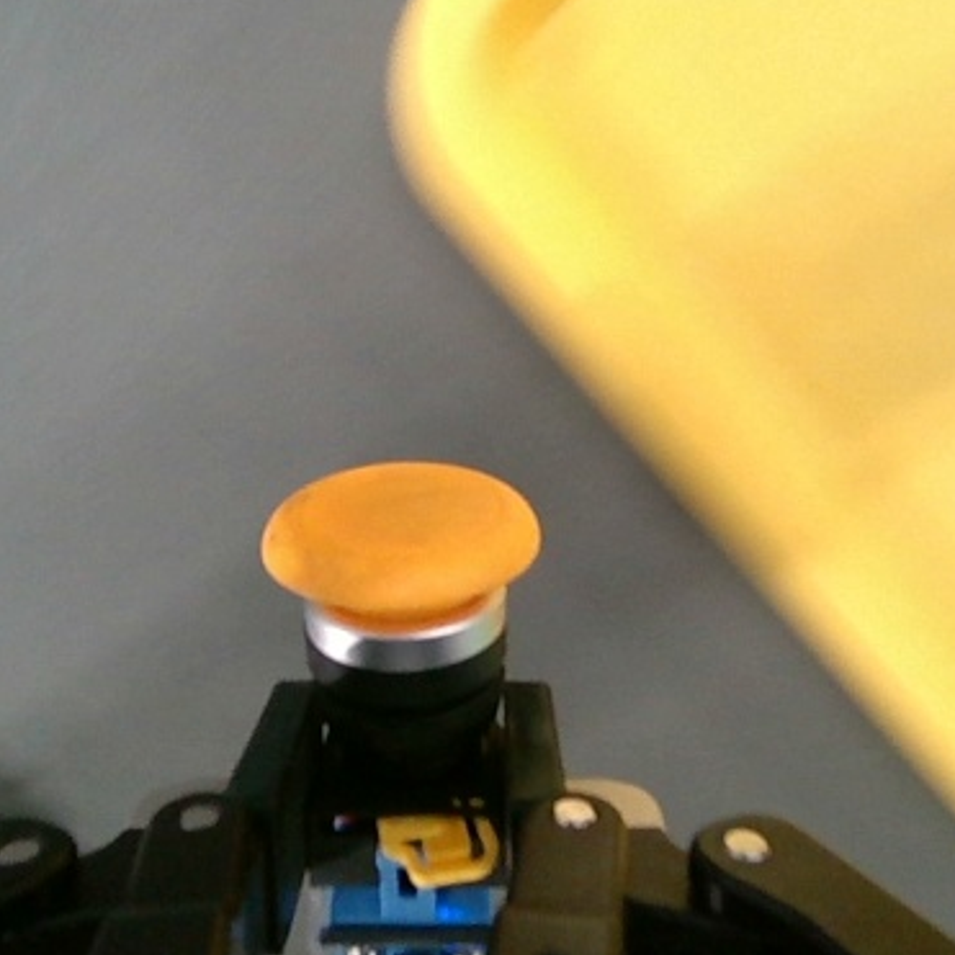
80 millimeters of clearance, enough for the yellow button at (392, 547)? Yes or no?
yes
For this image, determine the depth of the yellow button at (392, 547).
about 13.1 centimeters
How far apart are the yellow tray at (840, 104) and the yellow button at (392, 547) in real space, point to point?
about 15.7 centimeters
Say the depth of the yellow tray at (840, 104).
about 22.3 centimeters
